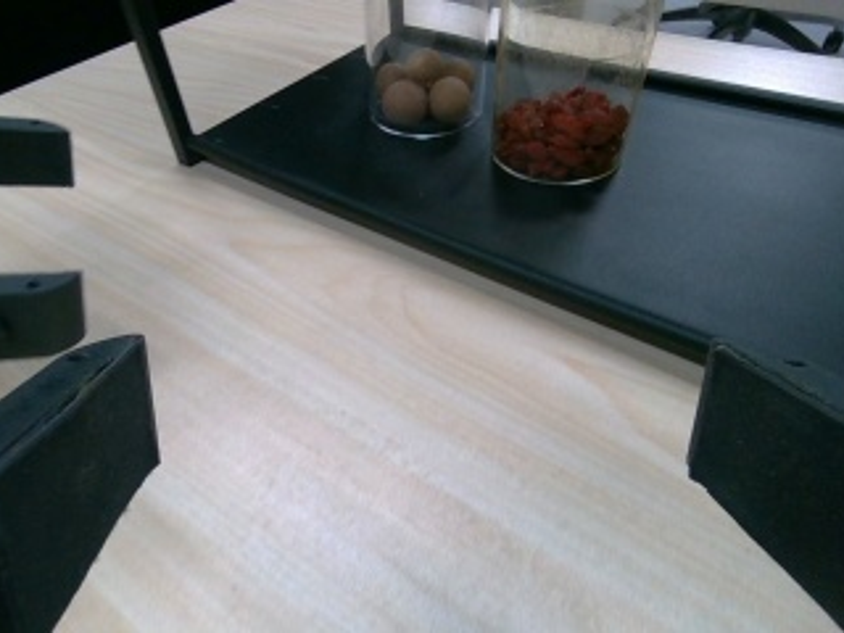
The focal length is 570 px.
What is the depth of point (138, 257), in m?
0.27
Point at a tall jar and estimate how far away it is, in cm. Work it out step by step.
Pixel: (573, 43)
Endpoints: (497, 92), (639, 92)
Size in the image = 639 − 497 = 142 px
True size ≈ 6.1 cm
Distance = focal length × true size / size in the image = 570 × 6.1 / 142 = 24.5 cm
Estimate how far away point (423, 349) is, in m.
0.21
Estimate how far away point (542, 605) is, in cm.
14.8
